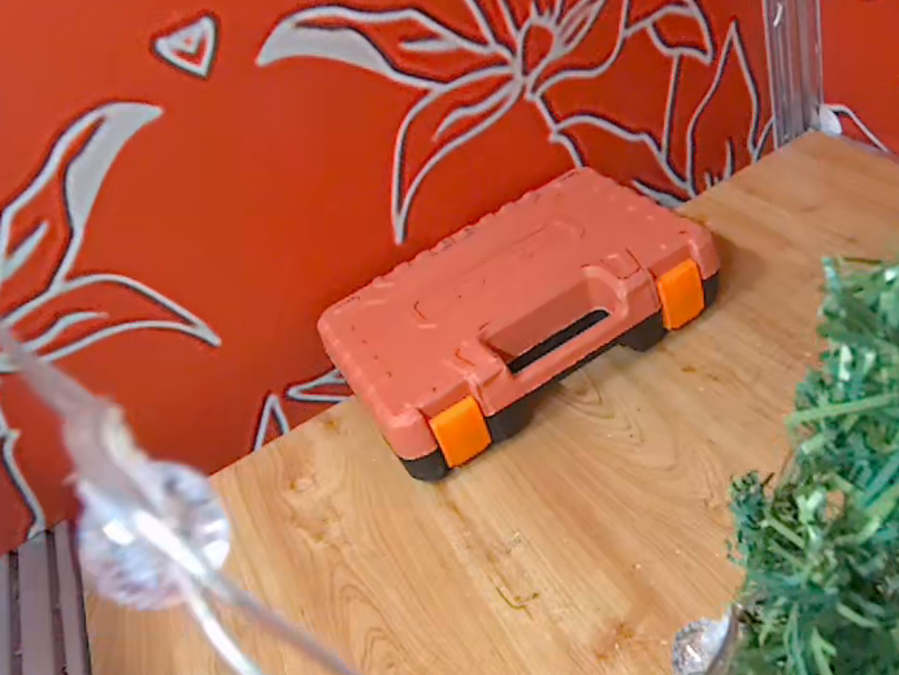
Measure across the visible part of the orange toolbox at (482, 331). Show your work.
True size ≈ 26.3 cm
Edge pixels: (366, 404), (673, 212)
Apparent size = √((673 - 366)² + (404 - 212)²) = 362 px
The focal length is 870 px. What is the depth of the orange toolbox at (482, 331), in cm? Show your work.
Depth = focal length · true size / apparent size = 870 · 26.3 / 362 = 63.2 cm
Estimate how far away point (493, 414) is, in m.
0.59
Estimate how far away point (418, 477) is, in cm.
60.4
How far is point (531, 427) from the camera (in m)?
0.62
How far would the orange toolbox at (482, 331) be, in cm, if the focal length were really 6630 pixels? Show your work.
Depth = focal length · true size / apparent size = 6630 · 26.3 / 362 = 481.7 cm
